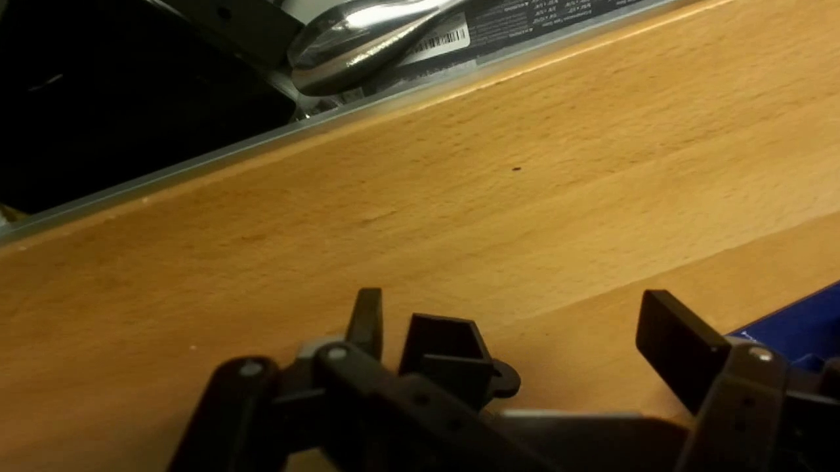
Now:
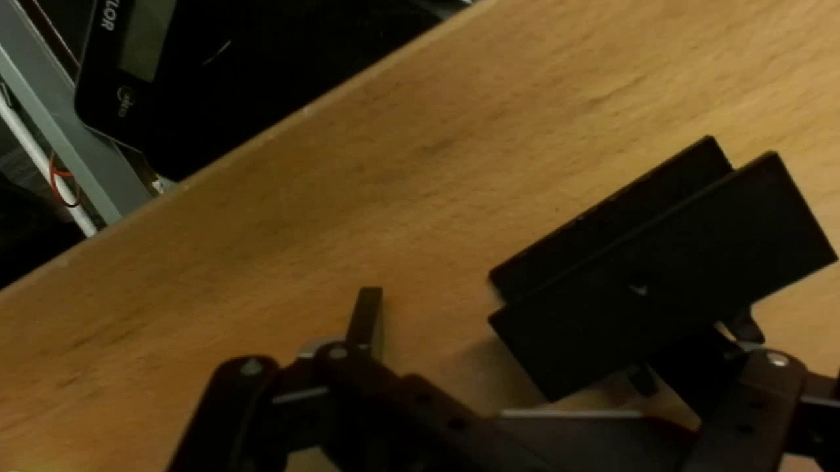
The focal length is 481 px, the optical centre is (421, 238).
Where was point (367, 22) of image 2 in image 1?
[207, 82]
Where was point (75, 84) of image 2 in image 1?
out of view
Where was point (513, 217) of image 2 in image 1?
[307, 290]
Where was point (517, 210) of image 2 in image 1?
[310, 285]
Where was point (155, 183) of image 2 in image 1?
out of view
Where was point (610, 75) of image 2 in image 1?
[376, 207]
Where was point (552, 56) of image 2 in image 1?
[339, 190]
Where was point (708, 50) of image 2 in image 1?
[435, 200]
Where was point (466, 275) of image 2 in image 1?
[271, 327]
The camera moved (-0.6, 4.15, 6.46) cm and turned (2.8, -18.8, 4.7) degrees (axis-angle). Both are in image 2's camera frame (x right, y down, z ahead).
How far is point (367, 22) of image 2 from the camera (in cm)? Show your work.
Match in image 1: (207, 82)
Lens distortion: small
Without the rotation = (207, 82) rotated by (-2.8, 18.8, -4.7) degrees = (369, 130)
Disparity in y = 130 − 22 = 108 px
Pixels from centre = 130 − 238 = -108 px
Depth = (focal length × move down − pixels from centre × move ahead) ÷ disparity = (481 × 4.15 − (-108) × 6.46) ÷ 108 = (1996.15 − (-697.68)) ÷ 108 = 2693.83 ÷ 108 = 24.9 cm
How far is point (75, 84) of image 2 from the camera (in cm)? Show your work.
Match in image 1: out of view, so can't triangulate
Depth by eye ≈ 27.6 cm
